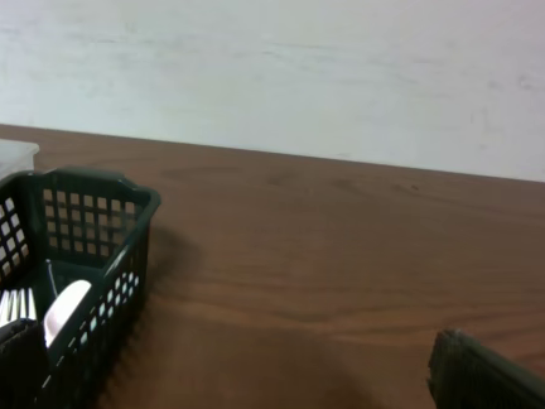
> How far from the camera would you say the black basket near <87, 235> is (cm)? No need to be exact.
34 cm
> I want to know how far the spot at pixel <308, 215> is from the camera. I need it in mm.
474 mm
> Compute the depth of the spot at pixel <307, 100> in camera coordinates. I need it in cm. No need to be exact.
56 cm
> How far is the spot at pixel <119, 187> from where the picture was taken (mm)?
314 mm
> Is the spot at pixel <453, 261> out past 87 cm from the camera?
No
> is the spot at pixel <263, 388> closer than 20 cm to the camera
No
